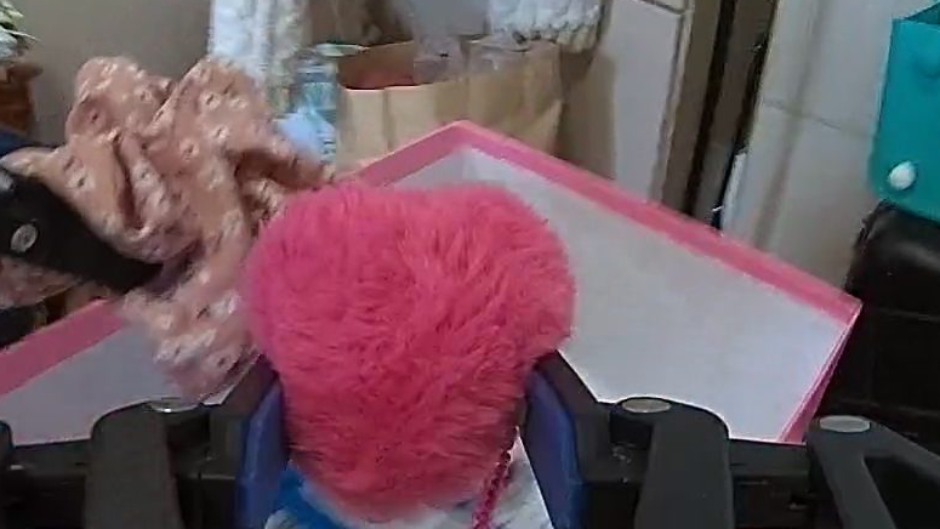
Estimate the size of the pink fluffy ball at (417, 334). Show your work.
Physical span ≈ 5.1 cm
Edge pixels: (388, 189), (451, 503)
Span in pixels = √((451 - 388)² + (503 - 189)²) = 320 px
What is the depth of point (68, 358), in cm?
28.9
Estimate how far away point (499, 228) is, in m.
0.143
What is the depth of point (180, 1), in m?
1.597
